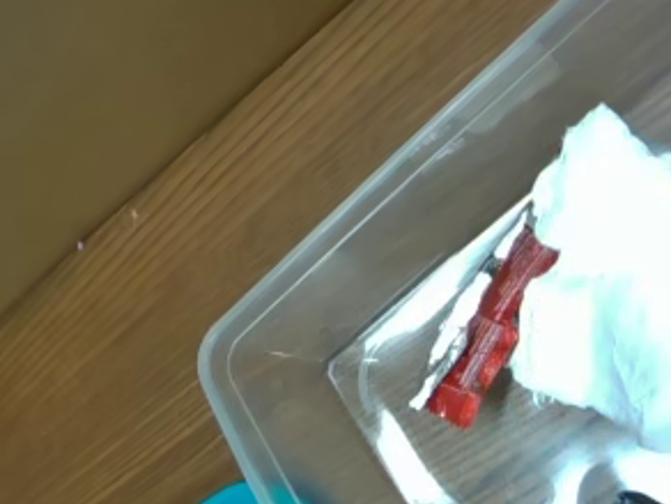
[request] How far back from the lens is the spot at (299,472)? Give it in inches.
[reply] Around 12.3in.
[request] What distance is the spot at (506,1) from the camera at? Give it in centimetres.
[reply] Around 39.7cm.
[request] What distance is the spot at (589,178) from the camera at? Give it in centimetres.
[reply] Around 31.0cm.
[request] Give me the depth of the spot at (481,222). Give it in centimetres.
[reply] Around 36.4cm.
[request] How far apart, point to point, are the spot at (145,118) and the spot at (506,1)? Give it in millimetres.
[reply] Around 208mm.
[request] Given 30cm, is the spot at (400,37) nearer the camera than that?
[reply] No.
